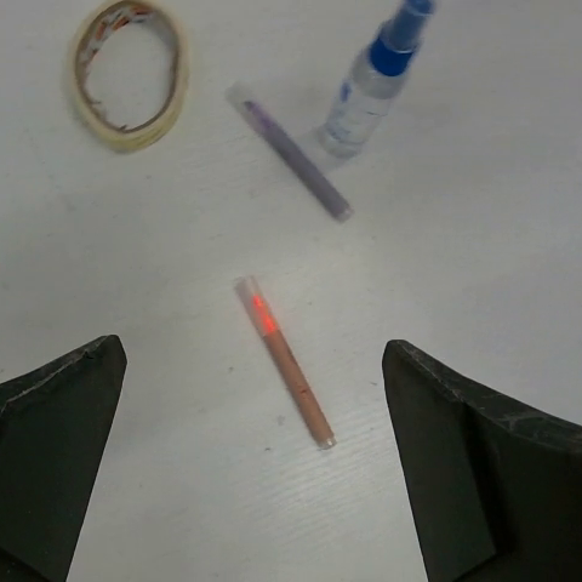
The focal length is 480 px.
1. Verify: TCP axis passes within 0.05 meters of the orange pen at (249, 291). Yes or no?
No.
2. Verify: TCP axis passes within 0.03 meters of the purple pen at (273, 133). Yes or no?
No.
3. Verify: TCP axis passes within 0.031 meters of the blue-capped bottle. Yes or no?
No.
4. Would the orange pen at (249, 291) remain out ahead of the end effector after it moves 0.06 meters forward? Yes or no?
Yes.
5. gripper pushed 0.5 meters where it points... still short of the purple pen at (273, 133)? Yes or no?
No.
